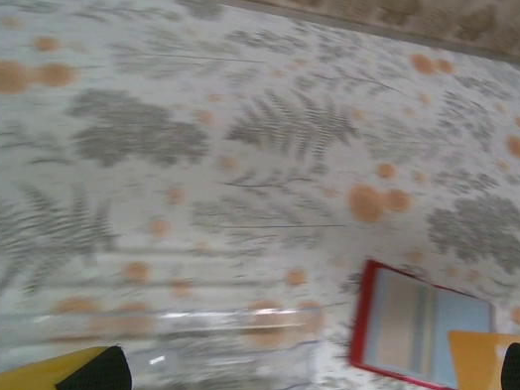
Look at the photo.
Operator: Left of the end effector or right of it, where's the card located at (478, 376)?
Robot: right
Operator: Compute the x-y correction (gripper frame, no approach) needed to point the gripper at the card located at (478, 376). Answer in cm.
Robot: 8.4 cm to the right, 8.1 cm down
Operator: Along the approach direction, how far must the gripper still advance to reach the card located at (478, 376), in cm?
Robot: ~6.9 cm
